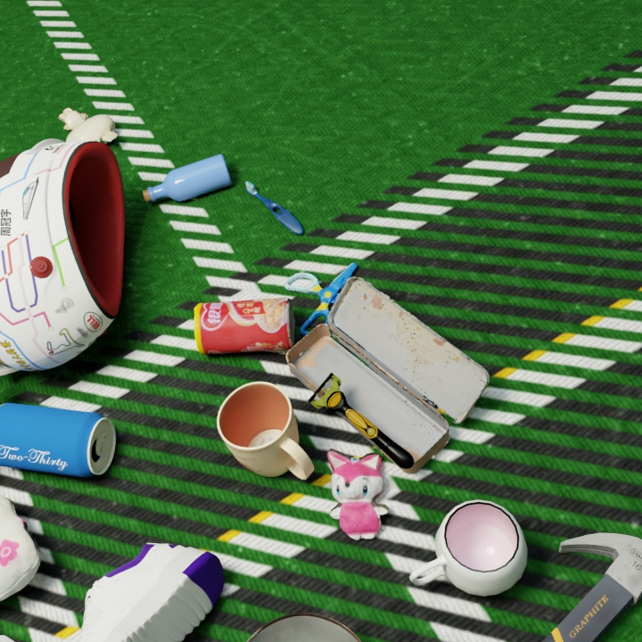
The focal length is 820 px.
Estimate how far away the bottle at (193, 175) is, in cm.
121.5
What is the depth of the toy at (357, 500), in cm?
90.3
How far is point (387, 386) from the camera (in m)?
0.93
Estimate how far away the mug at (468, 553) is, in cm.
82.5
